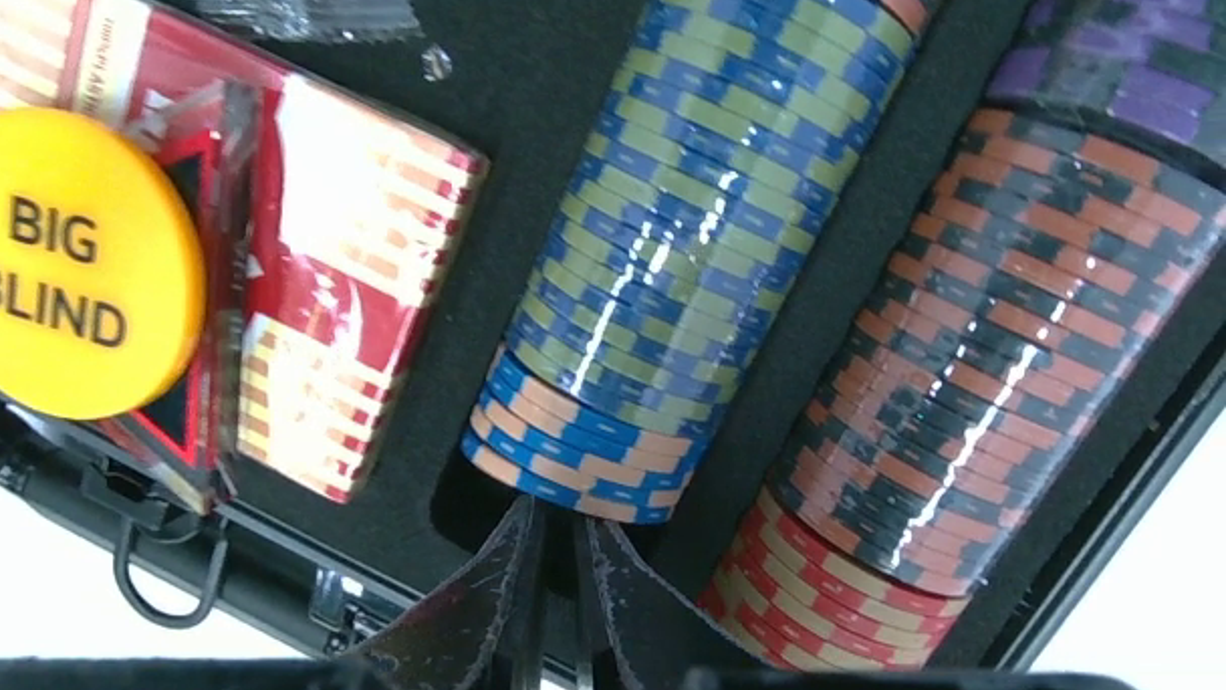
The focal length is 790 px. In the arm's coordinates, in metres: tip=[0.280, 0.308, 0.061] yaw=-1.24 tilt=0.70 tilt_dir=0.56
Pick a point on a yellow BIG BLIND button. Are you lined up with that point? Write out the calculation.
Yellow BIG BLIND button: pixel (67, 247)
Going straight down, the gripper lands at: (560, 511)
Gap right in the picture ≈ -0.072 m
Gap up in the picture ≈ 0.049 m
Picture right, in the arm's axes = (cos(yaw), sin(yaw)) = (cos(-1.24), sin(-1.24)) = (0.325, -0.946)
Picture up, in the arm's axes = (-sin(yaw), cos(yaw)) = (0.946, 0.325)
Move = gap right * picture right + gap up * picture up = -0.072 * (0.325, -0.946) + 0.049 * (0.946, 0.325) = (0.023, 0.084) m
Target = tip + move = (0.280, 0.308) + (0.023, 0.084) = (0.303, 0.392) m
Length of the move = sqrt(0.023^2 + 0.084^2) = 0.087 m
Lined up (within 0.02 m)? 0.087 >= 0.02, so no
